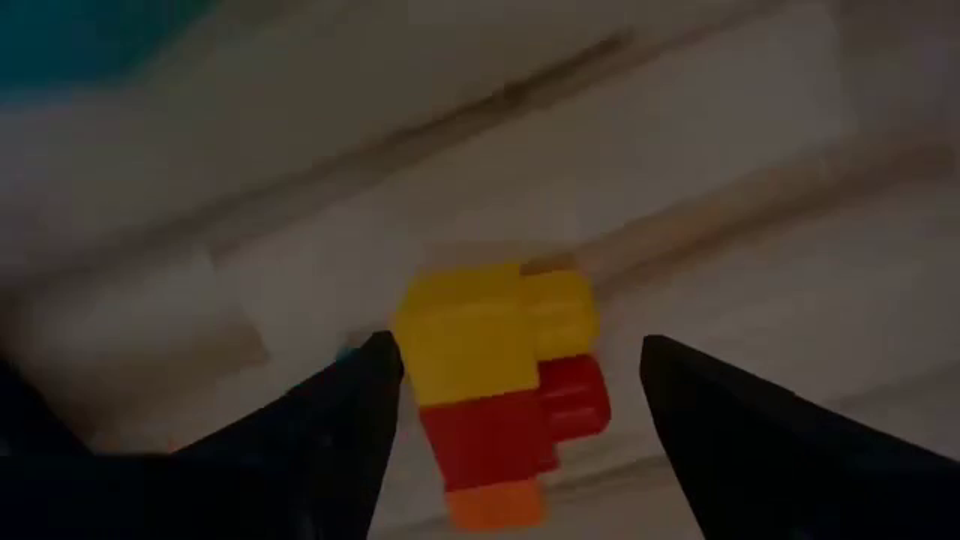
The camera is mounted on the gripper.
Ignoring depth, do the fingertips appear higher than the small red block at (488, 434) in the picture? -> yes
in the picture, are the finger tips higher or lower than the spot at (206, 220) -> lower
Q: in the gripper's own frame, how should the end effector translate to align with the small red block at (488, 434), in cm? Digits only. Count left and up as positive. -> 0.9, -3.4
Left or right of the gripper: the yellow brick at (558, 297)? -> right
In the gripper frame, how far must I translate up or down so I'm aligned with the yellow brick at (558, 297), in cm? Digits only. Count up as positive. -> 0.4
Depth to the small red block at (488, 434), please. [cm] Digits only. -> 13.7
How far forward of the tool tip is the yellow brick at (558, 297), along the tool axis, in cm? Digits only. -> 2.6
